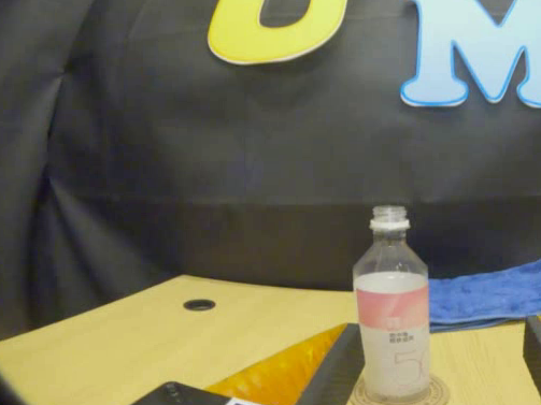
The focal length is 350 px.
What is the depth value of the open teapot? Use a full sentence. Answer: This photo doesn't show any open teapot.
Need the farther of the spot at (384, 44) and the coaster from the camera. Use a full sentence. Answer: Ranking the spot at (384, 44) and the coaster by depth, the farther comes out as the spot at (384, 44).
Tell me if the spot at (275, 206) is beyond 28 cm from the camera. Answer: yes
